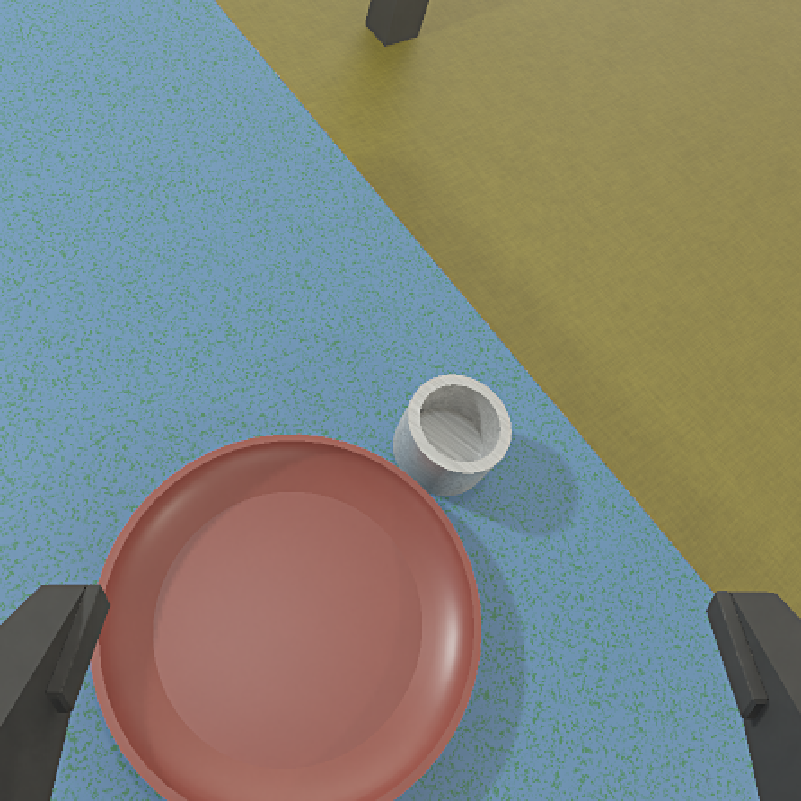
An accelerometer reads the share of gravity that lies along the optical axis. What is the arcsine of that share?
59 deg
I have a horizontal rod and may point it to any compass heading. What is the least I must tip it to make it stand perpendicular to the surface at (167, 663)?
90 deg
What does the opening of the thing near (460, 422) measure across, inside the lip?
3 centimetres
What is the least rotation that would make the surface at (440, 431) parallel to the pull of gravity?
90 deg
